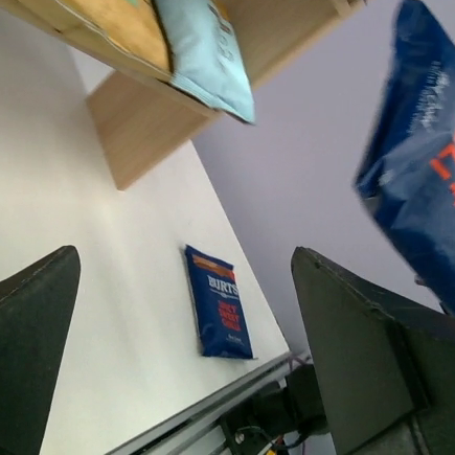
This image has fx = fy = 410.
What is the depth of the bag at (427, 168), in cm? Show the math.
Real size ≈ 15.3 cm
Edge pixels: (427, 285), (428, 9)
Apparent size = √((428 − 427)² + (285 − 9)²) = 276 px
Distance = focal length × real size / apparent size = 410 × 15.3 / 276 = 22.7 cm
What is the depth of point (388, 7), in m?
0.87
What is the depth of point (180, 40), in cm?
43.0
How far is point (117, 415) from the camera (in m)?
0.45
